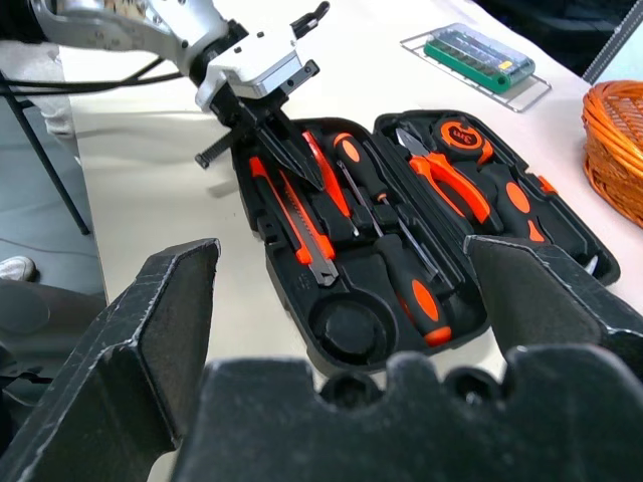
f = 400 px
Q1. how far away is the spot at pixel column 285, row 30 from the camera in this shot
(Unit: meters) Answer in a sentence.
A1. The estimated depth of the spot at pixel column 285, row 30 from the camera is 0.267 m.

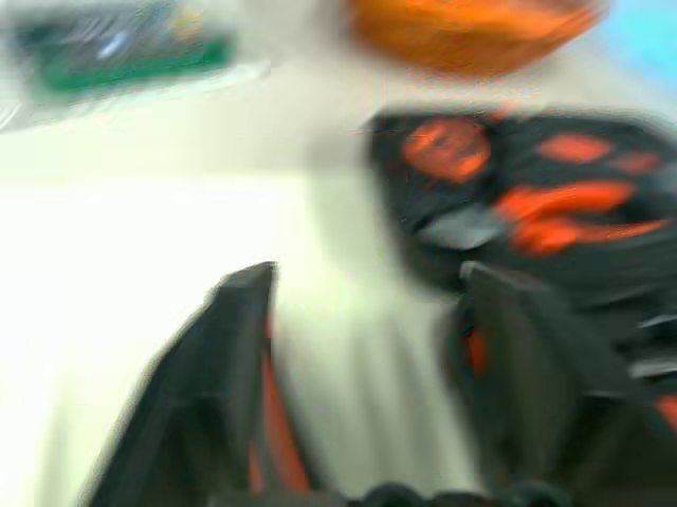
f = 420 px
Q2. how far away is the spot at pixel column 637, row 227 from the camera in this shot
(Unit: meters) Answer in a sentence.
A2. The estimated depth of the spot at pixel column 637, row 227 from the camera is 0.228 m.

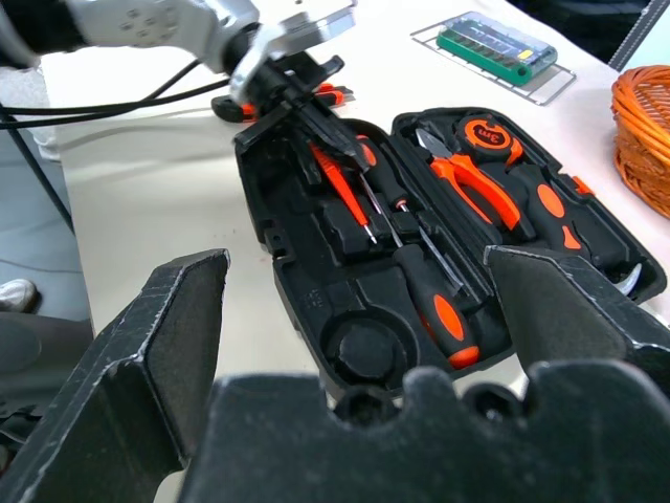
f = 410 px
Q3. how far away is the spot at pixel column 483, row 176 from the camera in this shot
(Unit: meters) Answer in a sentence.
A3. The estimated depth of the spot at pixel column 483, row 176 from the camera is 0.343 m.

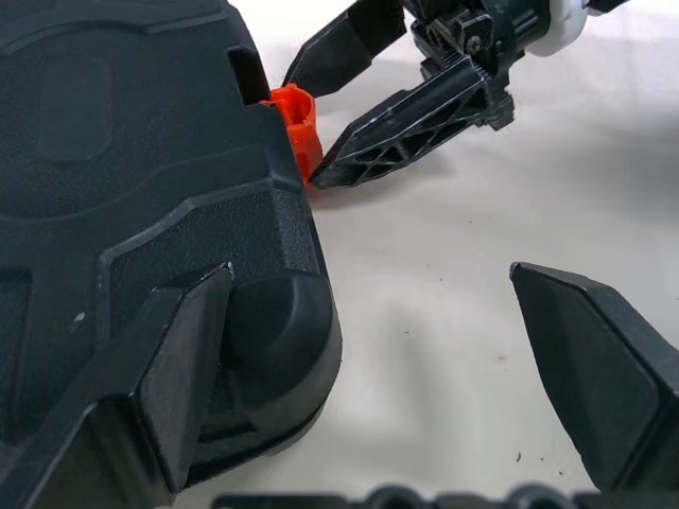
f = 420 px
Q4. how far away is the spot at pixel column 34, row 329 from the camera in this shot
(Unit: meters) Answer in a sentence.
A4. The estimated depth of the spot at pixel column 34, row 329 from the camera is 0.099 m.

